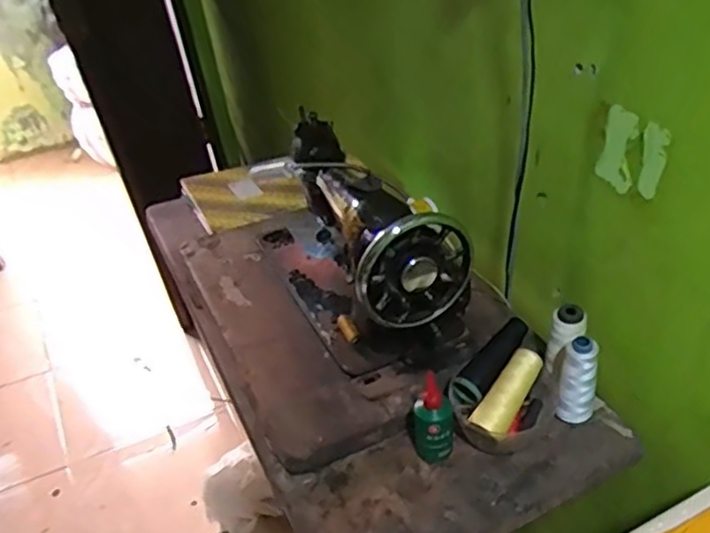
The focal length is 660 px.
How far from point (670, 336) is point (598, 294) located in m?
0.112

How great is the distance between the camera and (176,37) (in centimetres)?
208.8

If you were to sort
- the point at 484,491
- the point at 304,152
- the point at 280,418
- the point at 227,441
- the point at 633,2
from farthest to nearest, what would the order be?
the point at 227,441
the point at 304,152
the point at 280,418
the point at 484,491
the point at 633,2

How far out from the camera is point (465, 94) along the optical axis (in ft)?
3.111

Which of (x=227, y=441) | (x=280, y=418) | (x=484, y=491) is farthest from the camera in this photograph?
(x=227, y=441)

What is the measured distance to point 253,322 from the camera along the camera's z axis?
36.59 inches

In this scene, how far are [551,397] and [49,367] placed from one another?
1682mm

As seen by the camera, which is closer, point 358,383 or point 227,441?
point 358,383

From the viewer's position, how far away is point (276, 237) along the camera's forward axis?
3.513ft

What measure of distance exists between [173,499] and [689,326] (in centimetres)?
133.4

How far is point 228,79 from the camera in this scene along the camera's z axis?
2336mm

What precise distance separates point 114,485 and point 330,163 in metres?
1.155

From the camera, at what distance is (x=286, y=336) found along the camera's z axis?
89.2 cm

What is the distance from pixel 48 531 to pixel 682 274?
58.74 inches

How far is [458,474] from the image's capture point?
701 mm

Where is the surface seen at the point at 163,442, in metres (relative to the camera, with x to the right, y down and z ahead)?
(-0.477, 0.458, 1.742)

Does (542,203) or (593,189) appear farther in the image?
(542,203)

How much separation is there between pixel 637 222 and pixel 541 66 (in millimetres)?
203

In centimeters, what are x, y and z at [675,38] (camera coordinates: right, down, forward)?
(28.8, -20.2, 58.0)

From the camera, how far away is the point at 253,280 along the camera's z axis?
100.7cm

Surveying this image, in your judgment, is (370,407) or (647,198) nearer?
(647,198)

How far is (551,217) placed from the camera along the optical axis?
832 millimetres

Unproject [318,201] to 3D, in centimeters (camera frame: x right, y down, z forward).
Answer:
(-4.4, -8.7, 98.7)
